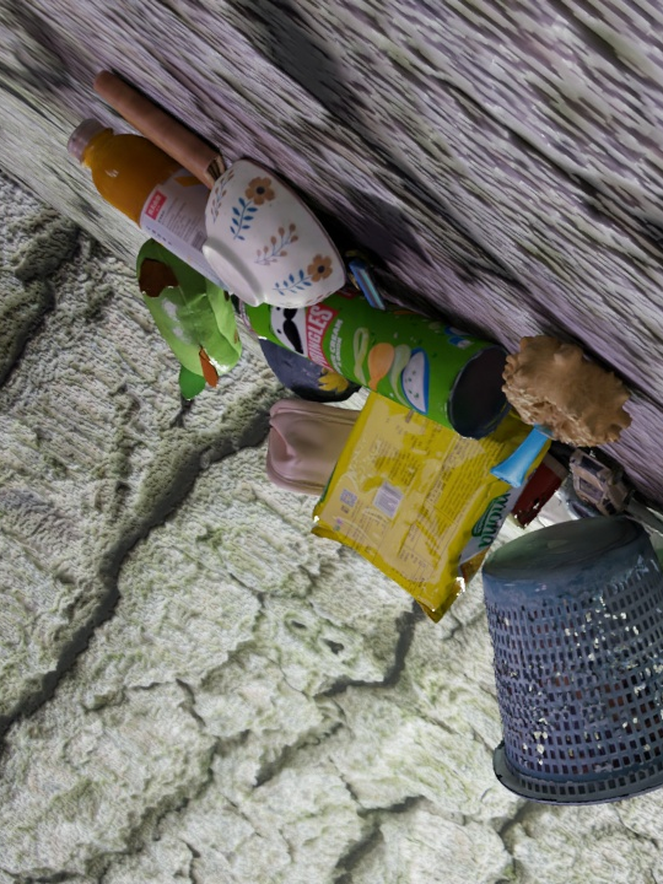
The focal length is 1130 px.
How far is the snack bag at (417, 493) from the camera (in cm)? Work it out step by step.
Edges: (538, 429), (428, 618)
Real span parallel to the image plane ≈ 18.4 cm
Span in the image = √((538 - 428)² + (618 - 429)²) = 219 px
Depth = focal length · real span / span in the image = 1130 · 18.4 / 219 = 94.9 cm
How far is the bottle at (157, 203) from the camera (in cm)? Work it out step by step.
Edges: (68, 151), (217, 276)
Real span parallel to the image plane ≈ 16.5 cm
Span in the image = √((217 - 68)² + (276 - 151)²) = 194 px
Depth = focal length · real span / span in the image = 1130 · 16.5 / 194 = 96.1 cm
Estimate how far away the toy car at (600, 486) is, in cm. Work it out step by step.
Edges: (591, 449), (591, 515)
Real span parallel to the image plane ≈ 5.5 cm
Span in the image = 515 - 449 = 66 px
Depth = focal length · real span / span in the image = 1130 · 5.5 / 66 = 94.2 cm
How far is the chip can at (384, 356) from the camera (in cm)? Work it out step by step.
Edges: (243, 308), (513, 435)
Real span parallel to the image plane ≈ 22.4 cm
Span in the image = √((513 - 243)² + (435 - 308)²) = 298 px
Depth = focal length · real span / span in the image = 1130 · 22.4 / 298 = 84.9 cm
